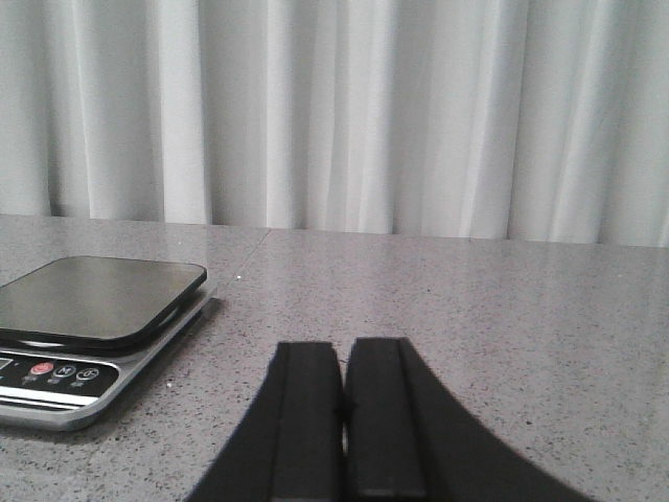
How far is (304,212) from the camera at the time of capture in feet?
2.431

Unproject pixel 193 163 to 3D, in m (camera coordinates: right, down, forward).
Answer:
(-0.190, -0.104, 0.714)

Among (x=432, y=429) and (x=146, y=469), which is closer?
(x=432, y=429)

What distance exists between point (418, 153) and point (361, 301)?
0.302m

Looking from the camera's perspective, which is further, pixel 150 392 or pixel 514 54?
pixel 514 54

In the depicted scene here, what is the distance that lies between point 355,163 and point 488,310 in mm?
317

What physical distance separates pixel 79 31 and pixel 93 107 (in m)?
0.094

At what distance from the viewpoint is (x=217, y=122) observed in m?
0.715

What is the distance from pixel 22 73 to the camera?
713mm

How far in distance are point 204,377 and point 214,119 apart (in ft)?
1.489

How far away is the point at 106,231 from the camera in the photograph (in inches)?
26.93

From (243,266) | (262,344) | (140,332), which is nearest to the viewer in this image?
(140,332)

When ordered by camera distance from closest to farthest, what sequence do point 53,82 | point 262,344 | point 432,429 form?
point 432,429 < point 262,344 < point 53,82

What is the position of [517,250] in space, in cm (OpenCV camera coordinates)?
(23.9, 1.5, 66.2)

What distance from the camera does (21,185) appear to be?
2.461 ft

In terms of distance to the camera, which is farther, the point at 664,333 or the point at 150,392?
the point at 664,333

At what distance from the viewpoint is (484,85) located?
66.0 cm

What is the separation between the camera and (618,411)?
1.064 ft

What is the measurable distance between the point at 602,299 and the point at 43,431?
0.479 meters

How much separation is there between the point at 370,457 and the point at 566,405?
1.002ft

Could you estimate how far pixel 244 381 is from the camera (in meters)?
0.342

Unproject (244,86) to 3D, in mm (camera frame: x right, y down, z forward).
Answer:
(-120, -210, 710)

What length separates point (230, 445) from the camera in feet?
0.236
